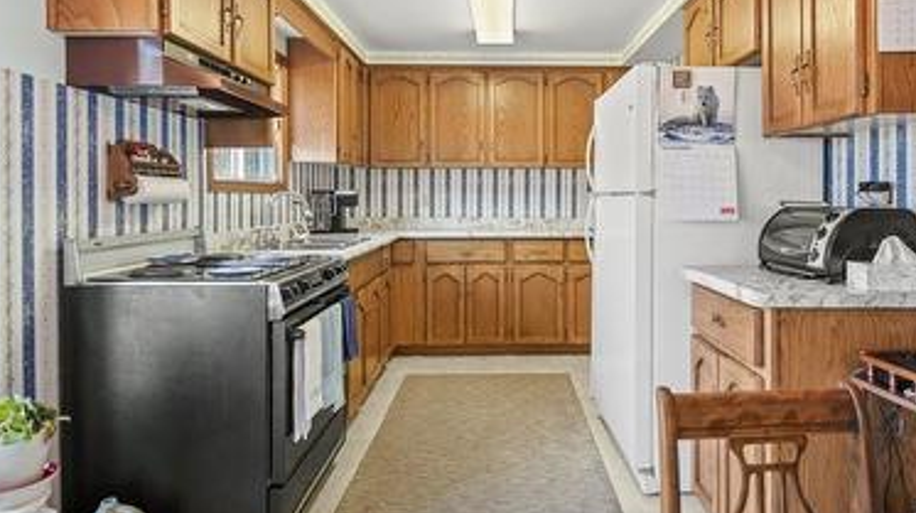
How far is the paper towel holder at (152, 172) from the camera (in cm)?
237.3
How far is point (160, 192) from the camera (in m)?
2.541
